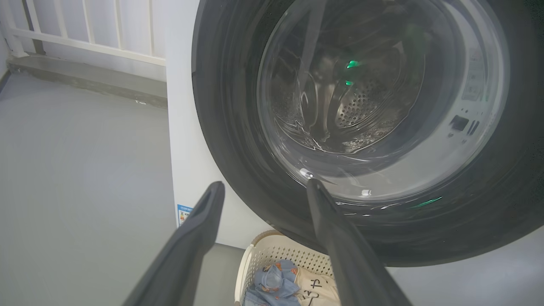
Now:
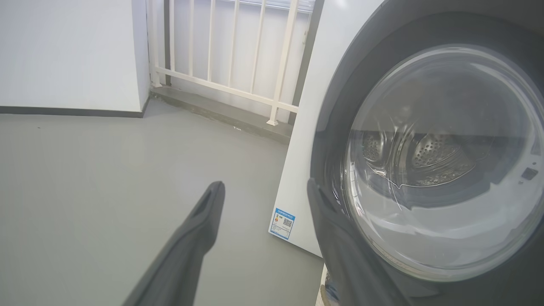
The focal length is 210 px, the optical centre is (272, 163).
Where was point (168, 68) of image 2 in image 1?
[31, 29]
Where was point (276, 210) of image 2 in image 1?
[178, 207]
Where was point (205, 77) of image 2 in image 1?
[86, 38]
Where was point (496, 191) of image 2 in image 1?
[424, 148]
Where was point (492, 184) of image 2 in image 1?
[419, 140]
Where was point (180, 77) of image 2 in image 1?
[52, 41]
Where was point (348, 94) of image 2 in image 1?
[228, 28]
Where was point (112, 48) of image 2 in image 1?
out of view
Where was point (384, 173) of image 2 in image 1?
[300, 142]
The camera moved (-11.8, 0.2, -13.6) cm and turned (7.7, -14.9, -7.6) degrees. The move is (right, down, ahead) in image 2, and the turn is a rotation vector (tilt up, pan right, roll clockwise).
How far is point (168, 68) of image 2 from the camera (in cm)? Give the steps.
Same point in image 1: (31, 29)
Lens distortion: too large to triangulate
Depth ≈ 164.6 cm
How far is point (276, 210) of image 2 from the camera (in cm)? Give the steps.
Same point in image 1: (178, 207)
Lens distortion: small
Without the rotation = (178, 207) rotated by (-7.7, 14.9, 7.6) degrees = (229, 224)
Disparity in x = 229 - 276 = -47 px
Pixels from centre = 229 - 272 = -43 px
Depth = (focal length · move right - pixels from centre · move ahead) / disparity = (210 · (-11.8) - (-43) · (-13.6)) / (-47) = (-2478 - 584.8) / (-47) = -3062.8 / (-47) = 65.2 cm
